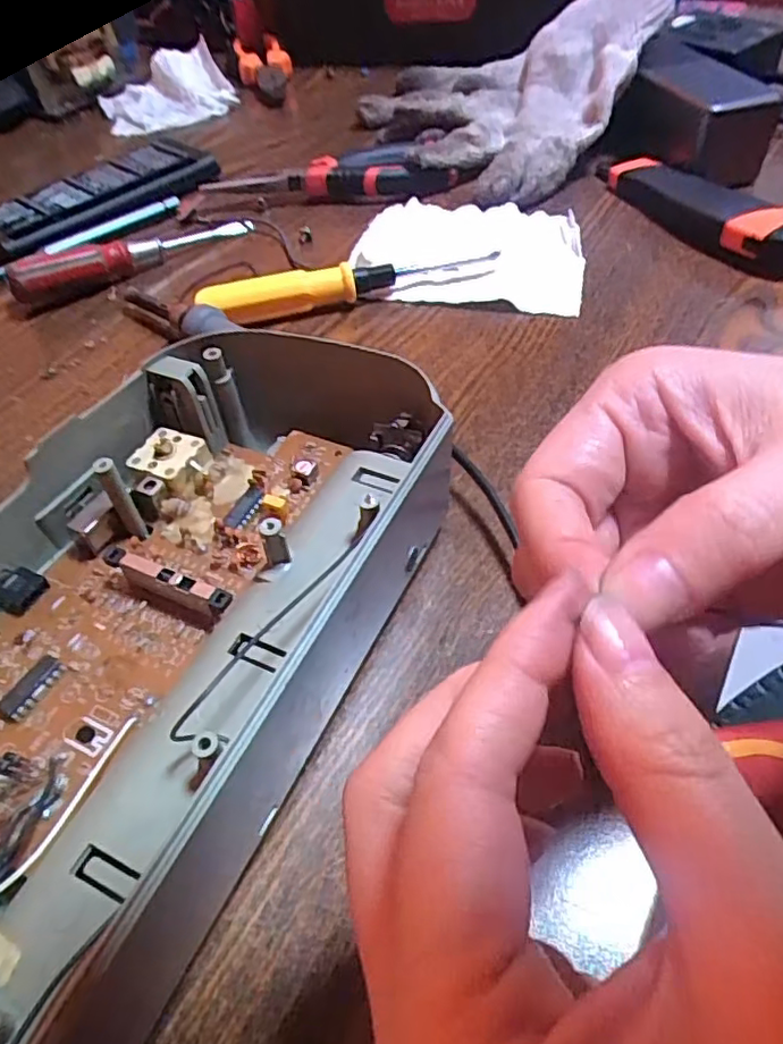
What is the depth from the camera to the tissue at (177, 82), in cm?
58.1
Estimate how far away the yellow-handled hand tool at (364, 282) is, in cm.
35.6
